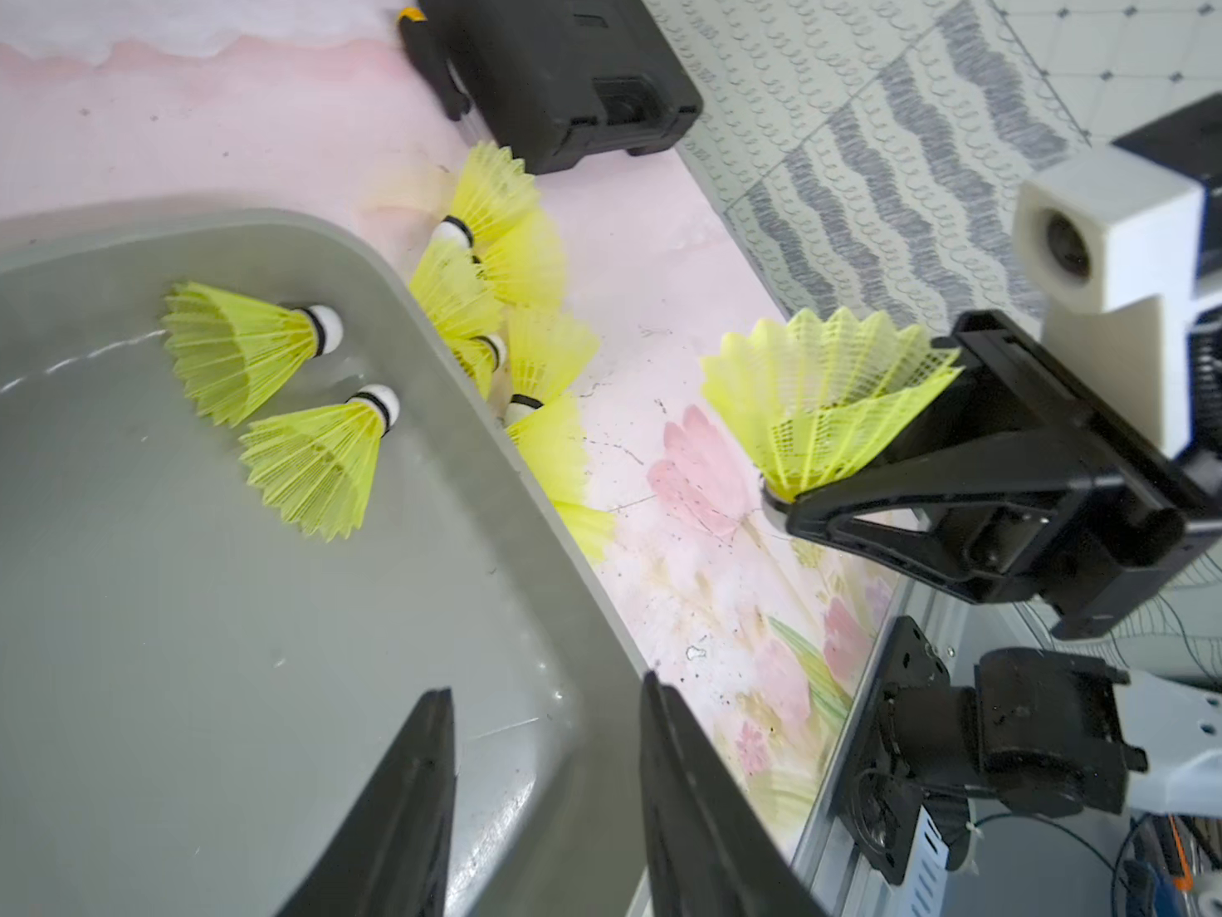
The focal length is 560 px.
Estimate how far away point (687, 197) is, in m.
0.599
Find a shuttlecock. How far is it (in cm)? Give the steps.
Location: (241, 344)
Edges: (235, 423), (257, 299)
Size in the image = √((257 - 235)² + (423 - 299)²) = 126 px
Actual size ≈ 5.7 cm
Distance = focal length × actual size / size in the image = 560 × 5.7 / 126 = 25.3 cm
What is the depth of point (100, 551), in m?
0.237
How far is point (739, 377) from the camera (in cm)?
18.8
